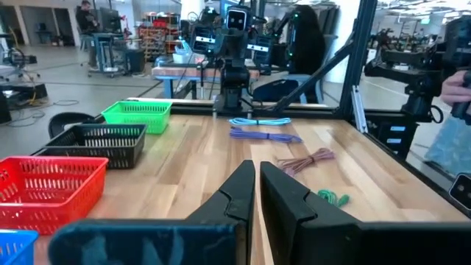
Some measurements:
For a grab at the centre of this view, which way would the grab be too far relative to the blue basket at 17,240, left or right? right
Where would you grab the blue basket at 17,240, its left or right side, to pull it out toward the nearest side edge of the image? left
